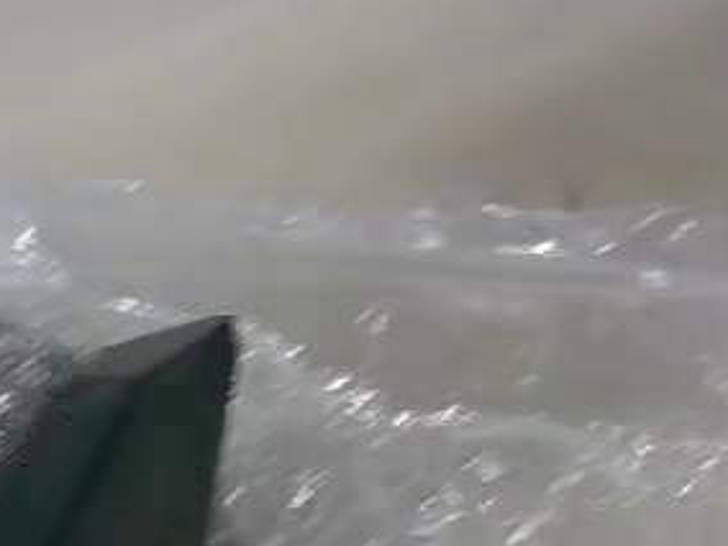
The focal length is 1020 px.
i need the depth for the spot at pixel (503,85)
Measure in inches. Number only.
8.7
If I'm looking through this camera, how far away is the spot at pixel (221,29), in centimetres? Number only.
25.7
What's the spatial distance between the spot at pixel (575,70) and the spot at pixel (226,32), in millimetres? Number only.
90
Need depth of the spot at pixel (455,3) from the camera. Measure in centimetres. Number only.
24.0
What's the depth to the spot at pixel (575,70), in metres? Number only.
0.217
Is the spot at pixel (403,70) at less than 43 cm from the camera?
Yes.
